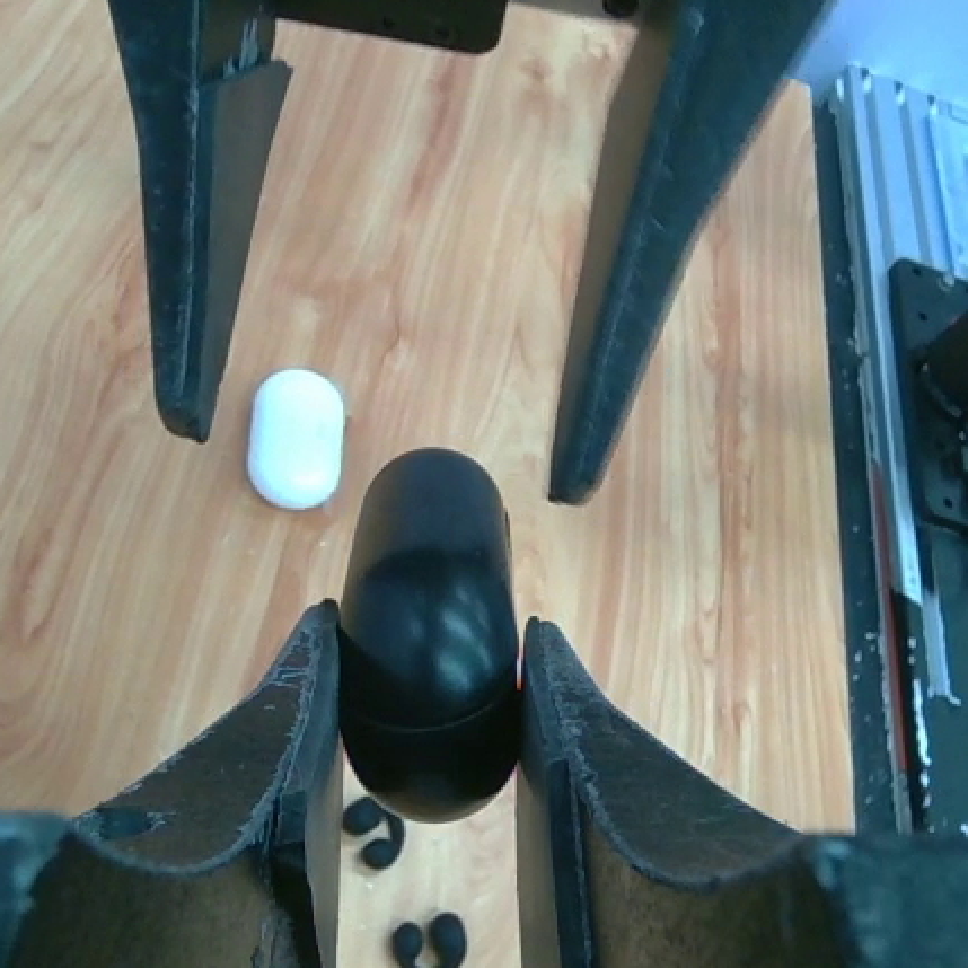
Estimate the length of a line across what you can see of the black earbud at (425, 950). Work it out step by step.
Real span ≈ 2.6 cm
Opposite edges: (396, 958), (466, 941)
Span in pixels = sqrt((466 - 396)^2 + (958 - 941)^2) = 72 px
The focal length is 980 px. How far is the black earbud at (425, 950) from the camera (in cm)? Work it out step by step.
Distance from the camera = focal length * real span / span in pixels = 980 * 2.6 / 72 = 35.4 cm
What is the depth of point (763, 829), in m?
0.076
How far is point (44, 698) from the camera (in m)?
0.360
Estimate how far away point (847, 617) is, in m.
0.489
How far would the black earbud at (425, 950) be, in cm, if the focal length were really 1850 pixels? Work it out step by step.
Distance from the camera = focal length * real span / span in pixels = 1850 * 2.6 / 72 = 66.8 cm
